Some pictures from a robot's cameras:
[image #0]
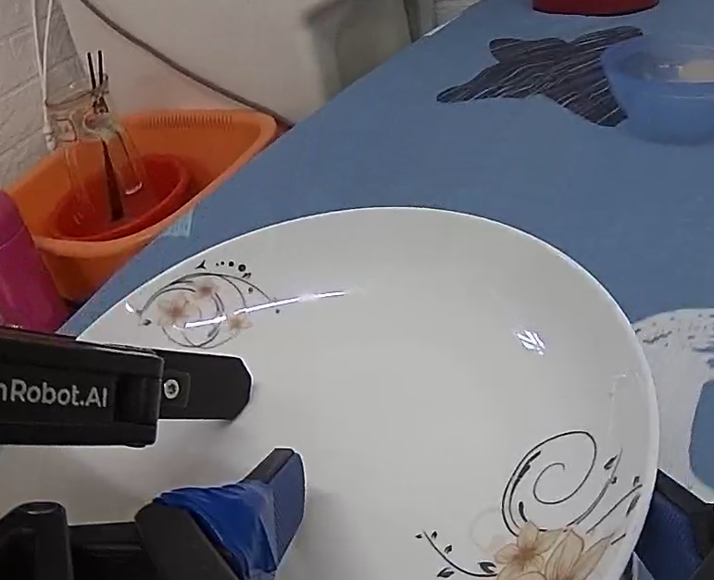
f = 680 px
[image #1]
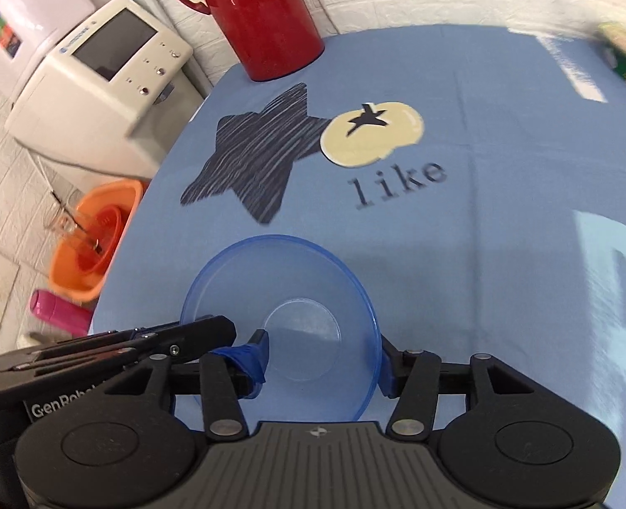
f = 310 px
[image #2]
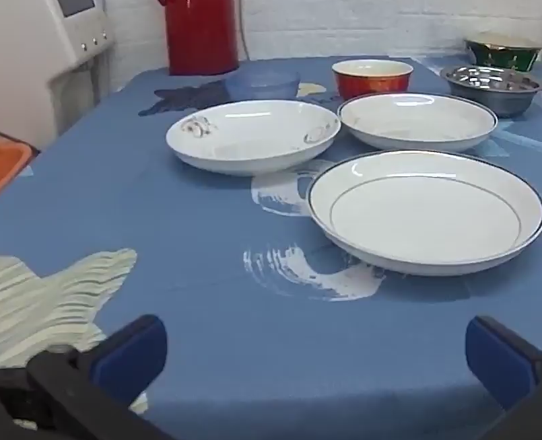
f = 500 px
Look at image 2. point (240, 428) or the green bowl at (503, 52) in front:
Point (240, 428)
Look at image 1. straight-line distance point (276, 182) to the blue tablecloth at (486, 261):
21 cm
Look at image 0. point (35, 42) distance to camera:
90 cm
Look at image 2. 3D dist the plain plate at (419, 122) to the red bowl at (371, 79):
8 cm
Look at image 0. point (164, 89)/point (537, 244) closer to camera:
Point (537, 244)
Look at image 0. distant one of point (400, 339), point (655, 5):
Point (655, 5)
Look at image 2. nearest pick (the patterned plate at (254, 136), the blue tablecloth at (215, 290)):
The blue tablecloth
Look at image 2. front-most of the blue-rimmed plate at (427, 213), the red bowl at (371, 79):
The blue-rimmed plate
